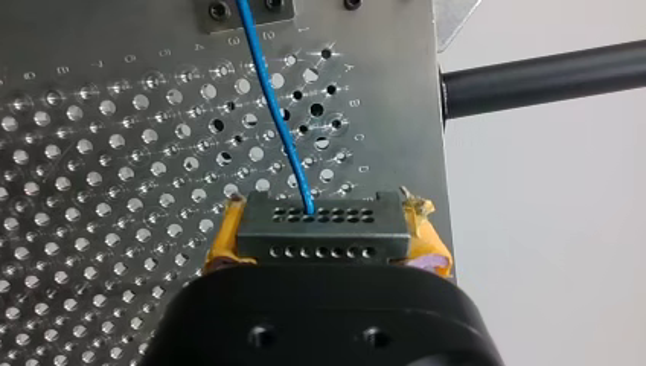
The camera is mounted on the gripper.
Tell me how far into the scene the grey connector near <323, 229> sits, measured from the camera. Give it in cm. Approximately 12.1 centimetres.
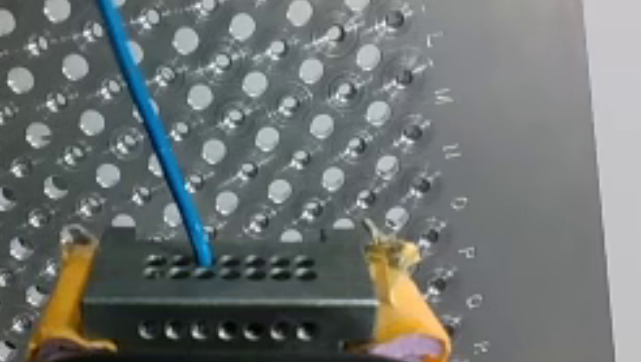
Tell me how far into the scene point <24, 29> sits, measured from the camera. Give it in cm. Approximately 26.0 centimetres.
